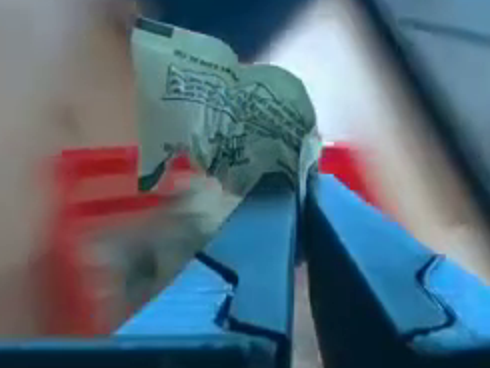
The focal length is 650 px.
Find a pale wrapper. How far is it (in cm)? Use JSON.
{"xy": [225, 111], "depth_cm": 11.0}
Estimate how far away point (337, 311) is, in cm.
8.1
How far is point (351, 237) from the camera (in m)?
0.08
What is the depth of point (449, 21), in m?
2.85
